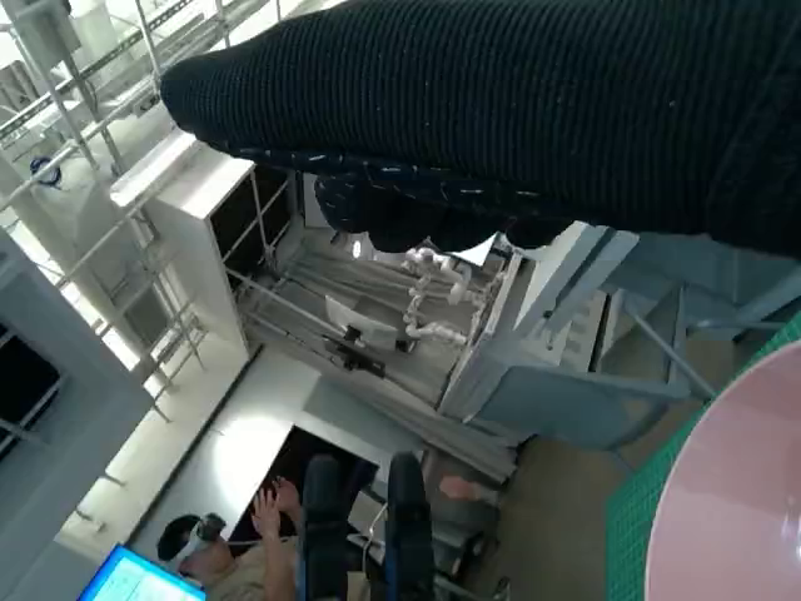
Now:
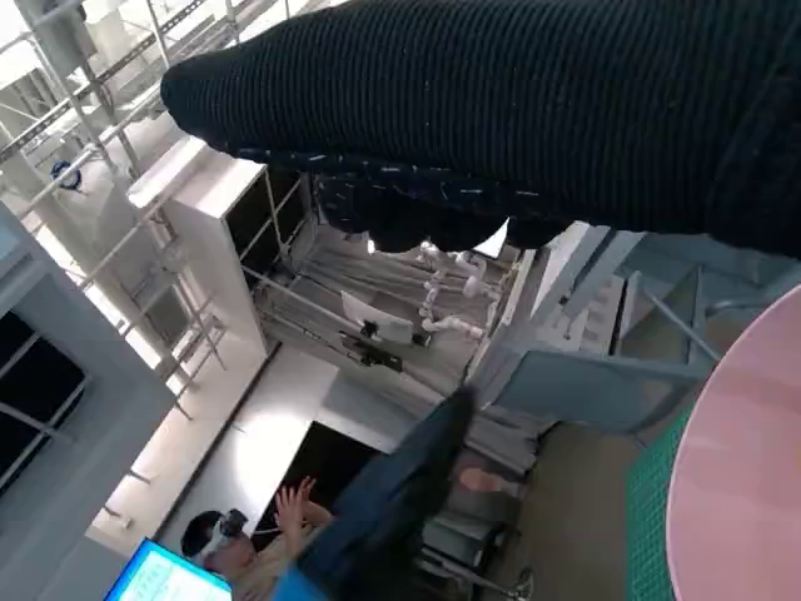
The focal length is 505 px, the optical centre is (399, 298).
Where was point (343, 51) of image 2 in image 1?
moved
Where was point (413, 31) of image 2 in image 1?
moved
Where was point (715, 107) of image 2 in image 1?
on the gripper
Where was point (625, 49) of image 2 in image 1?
on the gripper
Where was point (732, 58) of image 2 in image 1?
on the gripper
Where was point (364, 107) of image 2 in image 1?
moved
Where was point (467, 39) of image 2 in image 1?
moved
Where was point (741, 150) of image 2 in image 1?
on the gripper
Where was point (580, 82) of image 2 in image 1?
on the gripper
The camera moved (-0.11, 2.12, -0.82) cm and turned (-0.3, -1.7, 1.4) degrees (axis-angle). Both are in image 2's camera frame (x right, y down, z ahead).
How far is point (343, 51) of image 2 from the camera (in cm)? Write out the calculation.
Match in image 1: it moved, so can't triangulate
Depth by eye ~ 8.7 cm
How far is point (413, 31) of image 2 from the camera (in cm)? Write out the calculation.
Match in image 1: it moved, so can't triangulate
Depth by eye ~ 8.2 cm
